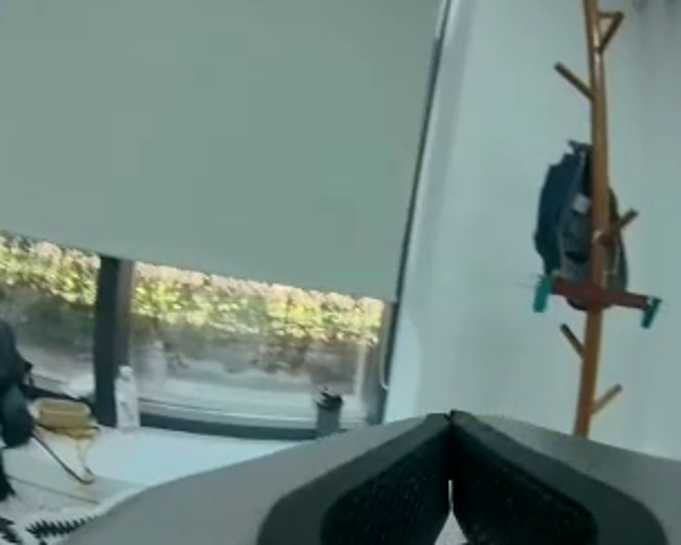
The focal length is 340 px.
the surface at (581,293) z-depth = 18 in
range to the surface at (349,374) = 48 in
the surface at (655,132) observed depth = 40 in
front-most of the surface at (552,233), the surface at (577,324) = the surface at (552,233)
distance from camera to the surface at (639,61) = 40 in
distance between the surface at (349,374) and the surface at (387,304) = 12 in
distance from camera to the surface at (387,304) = 45 in
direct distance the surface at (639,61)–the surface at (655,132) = 15 in
